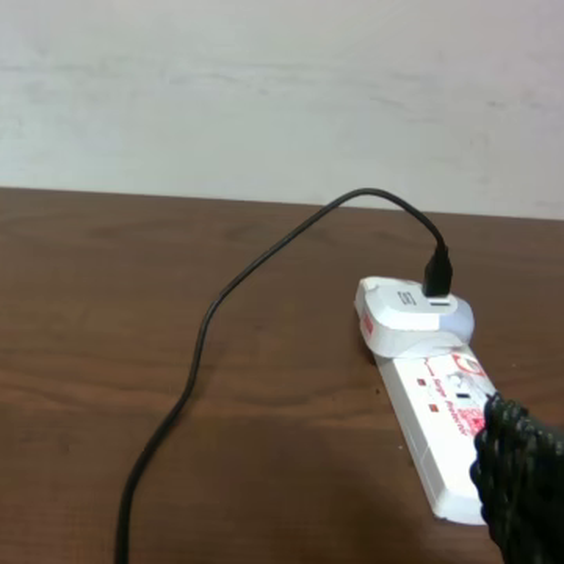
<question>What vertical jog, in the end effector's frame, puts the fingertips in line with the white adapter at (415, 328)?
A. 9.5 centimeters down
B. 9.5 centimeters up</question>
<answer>A</answer>
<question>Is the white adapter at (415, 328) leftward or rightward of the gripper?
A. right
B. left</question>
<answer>A</answer>
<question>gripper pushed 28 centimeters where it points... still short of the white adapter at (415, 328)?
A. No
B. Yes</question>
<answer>A</answer>
